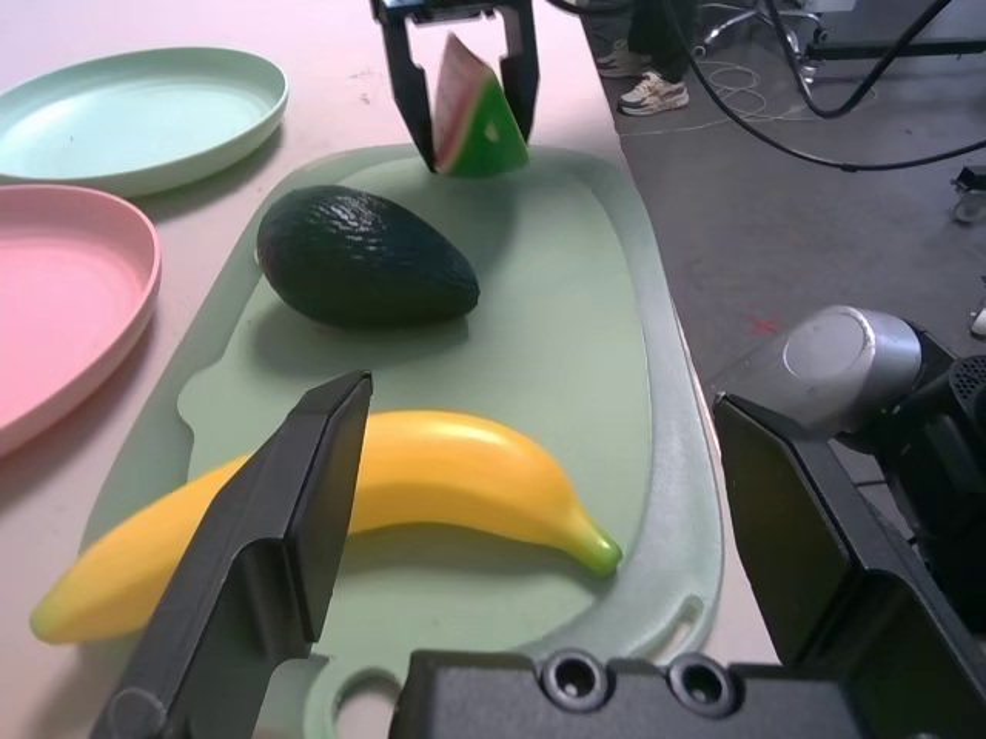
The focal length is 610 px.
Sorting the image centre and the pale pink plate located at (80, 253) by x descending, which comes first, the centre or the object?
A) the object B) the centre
B
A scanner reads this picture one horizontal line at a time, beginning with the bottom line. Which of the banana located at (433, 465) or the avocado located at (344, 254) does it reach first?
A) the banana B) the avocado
A
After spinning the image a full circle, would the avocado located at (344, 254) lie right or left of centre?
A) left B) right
A
